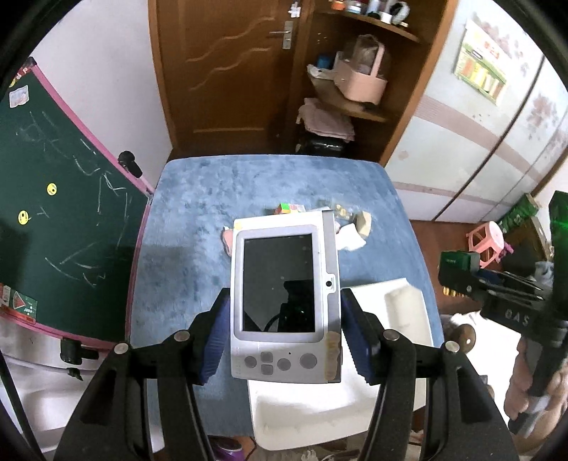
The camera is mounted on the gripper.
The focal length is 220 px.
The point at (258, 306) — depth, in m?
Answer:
About 0.106 m
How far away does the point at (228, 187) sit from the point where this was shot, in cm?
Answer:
About 49.1 cm
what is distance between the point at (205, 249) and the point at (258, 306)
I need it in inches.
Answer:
About 13.2 in
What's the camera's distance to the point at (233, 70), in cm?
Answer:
About 95.4 cm
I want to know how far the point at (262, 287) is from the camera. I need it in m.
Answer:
About 0.108 m
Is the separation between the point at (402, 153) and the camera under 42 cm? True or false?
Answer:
False
